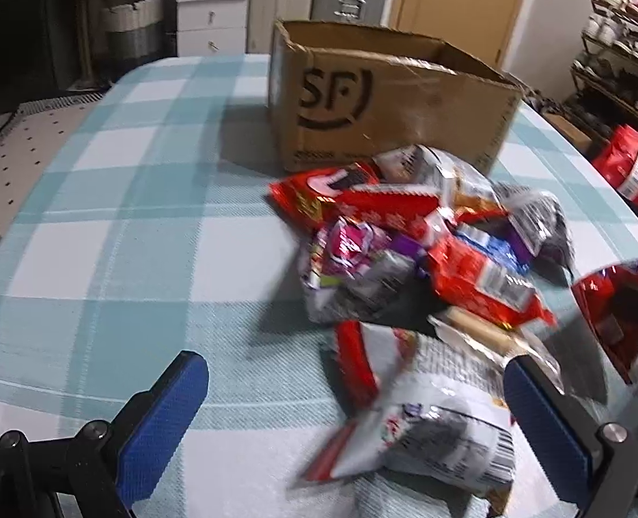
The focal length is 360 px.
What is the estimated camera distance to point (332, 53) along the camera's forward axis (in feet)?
0.689

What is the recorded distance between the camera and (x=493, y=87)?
0.235 meters

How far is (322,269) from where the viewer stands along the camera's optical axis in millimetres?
166

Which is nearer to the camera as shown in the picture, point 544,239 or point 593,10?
point 544,239

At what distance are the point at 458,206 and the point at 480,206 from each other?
0.017 meters

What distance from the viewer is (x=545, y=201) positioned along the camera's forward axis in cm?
21.4

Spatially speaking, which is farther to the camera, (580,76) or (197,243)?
(580,76)

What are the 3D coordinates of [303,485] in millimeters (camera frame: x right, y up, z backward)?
(-9, -102, -137)

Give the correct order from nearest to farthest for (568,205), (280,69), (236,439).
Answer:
(236,439) → (280,69) → (568,205)

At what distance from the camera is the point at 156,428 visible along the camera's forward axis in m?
0.075

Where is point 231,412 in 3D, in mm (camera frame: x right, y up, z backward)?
(-44, -74, -158)

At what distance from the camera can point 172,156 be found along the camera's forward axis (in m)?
0.297

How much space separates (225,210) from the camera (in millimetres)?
253

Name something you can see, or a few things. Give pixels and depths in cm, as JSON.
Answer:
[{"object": "cardboard box", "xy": [381, 104], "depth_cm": 24.1}, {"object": "silver packet", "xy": [440, 427], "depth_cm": 11.7}]

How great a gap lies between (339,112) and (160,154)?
0.172 metres

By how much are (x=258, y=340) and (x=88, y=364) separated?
10.2 cm

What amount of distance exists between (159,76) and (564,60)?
7.559ft

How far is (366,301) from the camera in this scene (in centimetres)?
17.9
